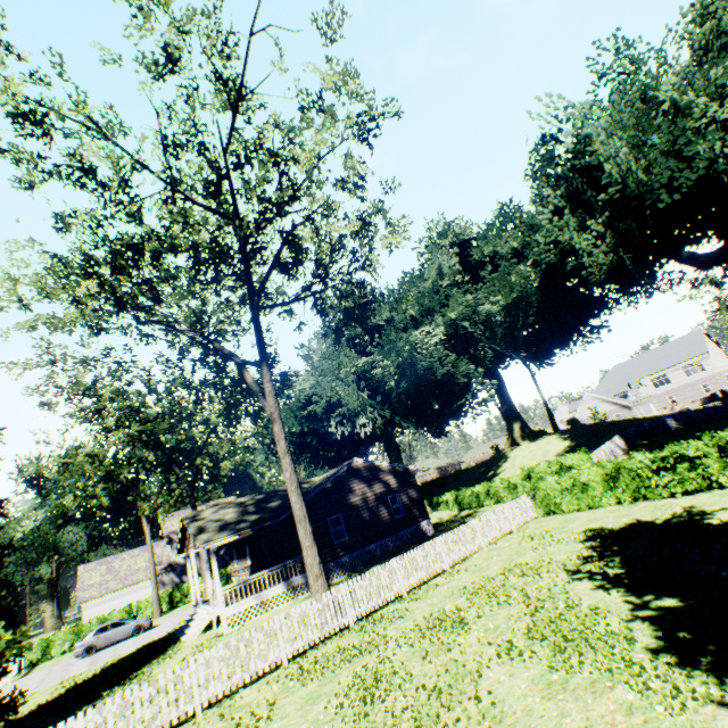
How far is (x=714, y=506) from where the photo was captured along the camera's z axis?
40.1 feet

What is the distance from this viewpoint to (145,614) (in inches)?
1398

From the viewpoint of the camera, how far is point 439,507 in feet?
122

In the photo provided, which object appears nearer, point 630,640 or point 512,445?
point 630,640

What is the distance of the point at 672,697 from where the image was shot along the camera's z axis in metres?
5.14

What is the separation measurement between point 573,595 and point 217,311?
19.8 metres

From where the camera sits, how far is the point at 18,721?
1563cm

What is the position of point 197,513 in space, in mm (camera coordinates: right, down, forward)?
(-11002, 9875, 24031)

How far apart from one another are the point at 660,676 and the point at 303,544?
11.8 meters

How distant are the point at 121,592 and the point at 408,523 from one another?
141 feet

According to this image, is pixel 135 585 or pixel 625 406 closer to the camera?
pixel 135 585

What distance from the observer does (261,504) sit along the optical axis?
24.5 metres

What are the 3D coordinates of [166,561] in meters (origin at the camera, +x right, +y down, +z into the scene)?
(-27.50, 27.50, 50.72)

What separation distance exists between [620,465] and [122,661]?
2825 cm

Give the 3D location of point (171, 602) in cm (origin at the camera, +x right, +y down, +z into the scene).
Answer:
(-1943, 2402, 3669)

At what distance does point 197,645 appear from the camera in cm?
1795

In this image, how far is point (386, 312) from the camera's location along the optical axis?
123 feet

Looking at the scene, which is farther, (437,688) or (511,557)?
(511,557)

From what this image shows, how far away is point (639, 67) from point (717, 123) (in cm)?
1464

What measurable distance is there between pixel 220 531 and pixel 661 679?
20.1 m

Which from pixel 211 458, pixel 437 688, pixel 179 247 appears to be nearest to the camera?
pixel 437 688

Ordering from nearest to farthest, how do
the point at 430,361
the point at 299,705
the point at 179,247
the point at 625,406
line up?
the point at 299,705
the point at 179,247
the point at 430,361
the point at 625,406

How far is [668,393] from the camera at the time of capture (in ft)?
209
